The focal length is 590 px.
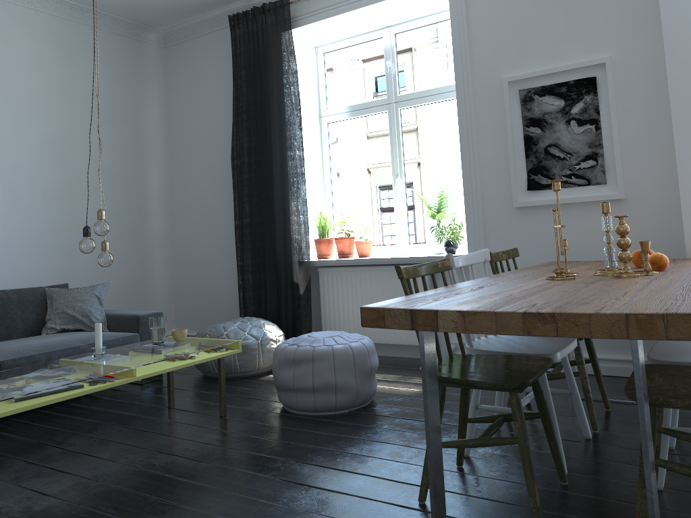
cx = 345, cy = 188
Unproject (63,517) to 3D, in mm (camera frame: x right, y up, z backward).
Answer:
(-1000, -1168, -2105)

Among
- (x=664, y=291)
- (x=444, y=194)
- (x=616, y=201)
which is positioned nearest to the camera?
(x=664, y=291)

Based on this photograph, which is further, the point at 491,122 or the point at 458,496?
the point at 491,122

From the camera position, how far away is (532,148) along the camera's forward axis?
3.96 meters

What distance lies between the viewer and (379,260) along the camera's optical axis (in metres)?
4.54

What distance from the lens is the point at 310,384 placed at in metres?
3.15

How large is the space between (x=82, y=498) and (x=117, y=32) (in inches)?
174

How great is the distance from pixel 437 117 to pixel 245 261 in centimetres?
203

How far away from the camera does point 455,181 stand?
4786 mm

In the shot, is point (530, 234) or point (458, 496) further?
point (530, 234)

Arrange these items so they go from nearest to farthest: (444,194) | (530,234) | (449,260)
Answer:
(449,260) → (530,234) → (444,194)

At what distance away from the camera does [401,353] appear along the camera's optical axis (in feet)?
15.0

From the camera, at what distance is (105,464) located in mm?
2623

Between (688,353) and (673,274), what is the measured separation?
332mm

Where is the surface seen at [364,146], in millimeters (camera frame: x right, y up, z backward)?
(171, 374, -5273)

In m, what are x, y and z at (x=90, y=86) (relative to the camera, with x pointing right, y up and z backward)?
(-2.28, 0.91, -5.33)

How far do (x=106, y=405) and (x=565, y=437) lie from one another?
8.67ft

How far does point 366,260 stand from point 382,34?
201 cm

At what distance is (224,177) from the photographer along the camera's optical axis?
554cm

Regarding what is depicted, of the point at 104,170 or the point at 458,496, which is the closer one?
the point at 458,496

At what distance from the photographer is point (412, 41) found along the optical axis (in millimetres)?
5047

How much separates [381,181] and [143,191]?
7.58ft

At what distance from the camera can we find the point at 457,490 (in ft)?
7.04
